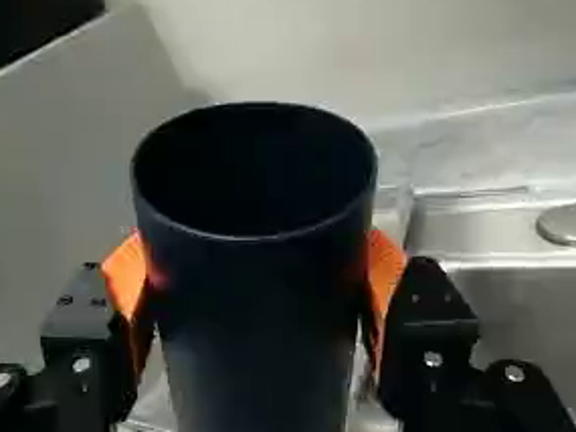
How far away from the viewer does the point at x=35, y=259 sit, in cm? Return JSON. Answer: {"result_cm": 40}
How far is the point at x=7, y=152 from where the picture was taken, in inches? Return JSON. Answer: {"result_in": 15}
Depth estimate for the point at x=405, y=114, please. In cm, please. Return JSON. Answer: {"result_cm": 55}
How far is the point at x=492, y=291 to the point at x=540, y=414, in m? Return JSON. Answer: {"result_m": 0.38}
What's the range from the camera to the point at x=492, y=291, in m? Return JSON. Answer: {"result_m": 0.48}
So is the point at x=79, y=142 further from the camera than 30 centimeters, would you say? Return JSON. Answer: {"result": true}
